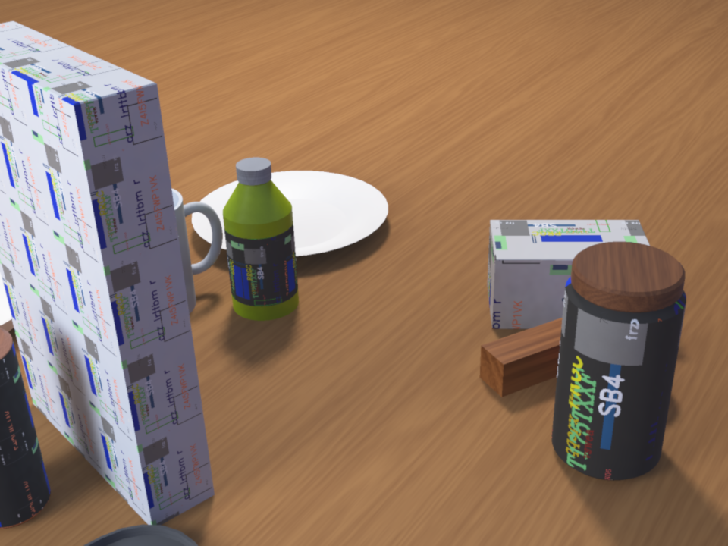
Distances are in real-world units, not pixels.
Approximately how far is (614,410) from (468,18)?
124.4 centimetres

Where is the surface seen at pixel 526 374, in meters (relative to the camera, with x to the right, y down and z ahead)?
(0.128, 0.080, 0.744)

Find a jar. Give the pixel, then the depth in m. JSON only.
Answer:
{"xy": [617, 359], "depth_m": 0.600}

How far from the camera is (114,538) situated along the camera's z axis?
613 millimetres

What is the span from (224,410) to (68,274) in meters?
0.205

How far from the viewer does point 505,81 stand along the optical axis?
141.4 cm

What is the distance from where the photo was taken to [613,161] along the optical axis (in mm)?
1140

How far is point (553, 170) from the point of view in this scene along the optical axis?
112.3cm

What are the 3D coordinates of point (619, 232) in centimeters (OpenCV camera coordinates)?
(22.5, -3.6, 82.9)

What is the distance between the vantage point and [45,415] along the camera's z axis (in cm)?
73.4

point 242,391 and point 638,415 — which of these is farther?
point 242,391

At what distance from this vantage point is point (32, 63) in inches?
21.48

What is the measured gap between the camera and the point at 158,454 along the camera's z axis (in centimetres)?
60.5

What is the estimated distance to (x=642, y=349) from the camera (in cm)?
59.5

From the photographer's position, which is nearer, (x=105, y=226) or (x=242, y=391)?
(x=105, y=226)

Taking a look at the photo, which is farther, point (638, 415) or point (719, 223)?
point (719, 223)

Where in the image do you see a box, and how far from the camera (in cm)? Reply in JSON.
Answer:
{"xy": [99, 270], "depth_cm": 53.4}

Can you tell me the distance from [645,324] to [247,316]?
0.386 metres

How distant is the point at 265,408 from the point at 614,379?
274 millimetres
